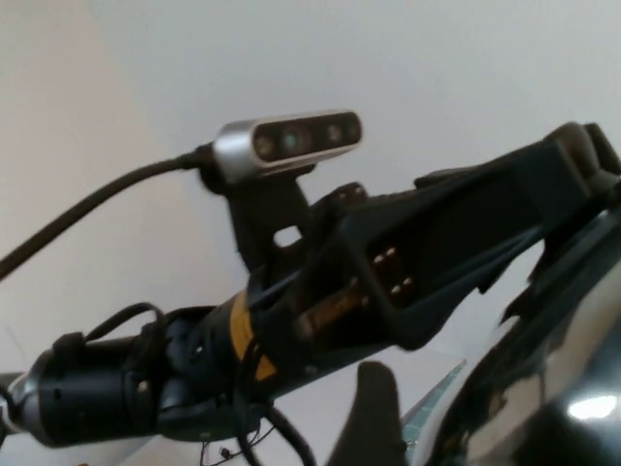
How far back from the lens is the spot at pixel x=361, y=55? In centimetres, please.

73.1 centimetres

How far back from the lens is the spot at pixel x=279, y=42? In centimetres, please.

80.3 centimetres

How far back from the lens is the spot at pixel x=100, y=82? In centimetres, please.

102.9 centimetres

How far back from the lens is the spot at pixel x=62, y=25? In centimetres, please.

99.4 centimetres

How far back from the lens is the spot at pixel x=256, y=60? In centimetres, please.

85.3 centimetres

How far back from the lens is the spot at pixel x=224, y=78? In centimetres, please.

91.7 centimetres

